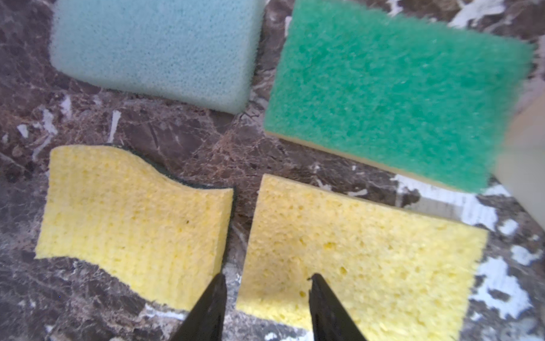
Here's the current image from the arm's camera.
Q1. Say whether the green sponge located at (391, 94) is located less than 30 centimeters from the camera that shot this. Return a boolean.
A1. true

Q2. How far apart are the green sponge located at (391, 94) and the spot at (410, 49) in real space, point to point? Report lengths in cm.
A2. 2.3

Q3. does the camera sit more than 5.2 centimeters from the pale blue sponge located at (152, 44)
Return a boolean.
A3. true

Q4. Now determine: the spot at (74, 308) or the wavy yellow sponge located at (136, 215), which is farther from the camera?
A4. spot at (74, 308)

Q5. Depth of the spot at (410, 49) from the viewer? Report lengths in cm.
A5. 10.5

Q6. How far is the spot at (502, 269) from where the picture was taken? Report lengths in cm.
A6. 12.3

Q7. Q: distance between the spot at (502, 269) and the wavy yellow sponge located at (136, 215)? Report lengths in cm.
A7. 21.7

